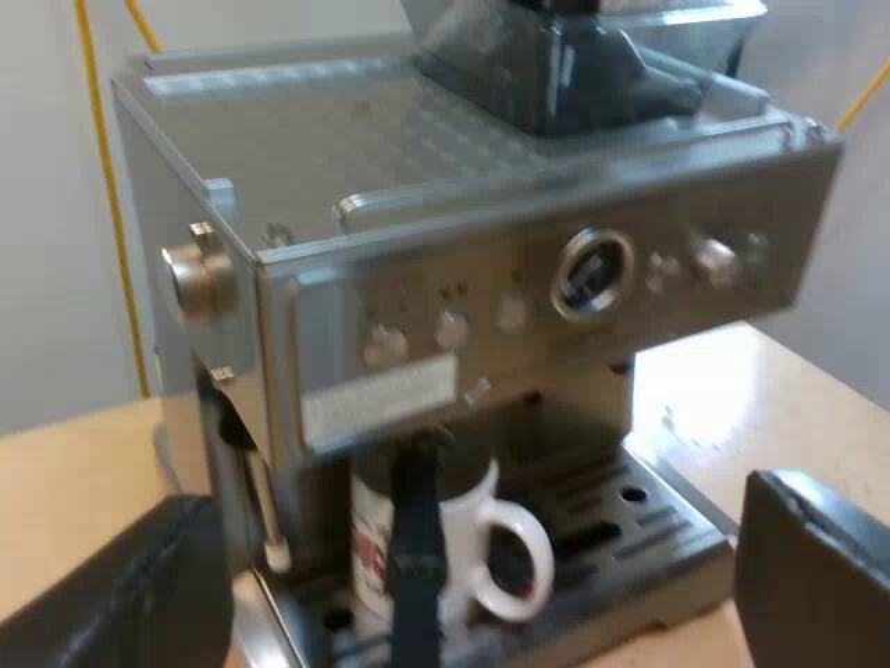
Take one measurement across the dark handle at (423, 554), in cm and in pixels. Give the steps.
True size ≈ 2.3 cm
Opposite edges: (388, 554), (445, 554)
Size in the image = 445 − 388 = 57 px
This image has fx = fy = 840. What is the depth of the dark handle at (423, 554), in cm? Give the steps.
Distance from the camera = focal length × true size / size in the image = 840 × 2.3 / 57 = 33.9 cm
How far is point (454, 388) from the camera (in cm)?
36.6
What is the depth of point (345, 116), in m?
0.41
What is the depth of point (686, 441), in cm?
72.7
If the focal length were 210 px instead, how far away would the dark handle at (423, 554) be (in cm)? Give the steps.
Distance from the camera = focal length × true size / size in the image = 210 × 2.3 / 57 = 8.5 cm
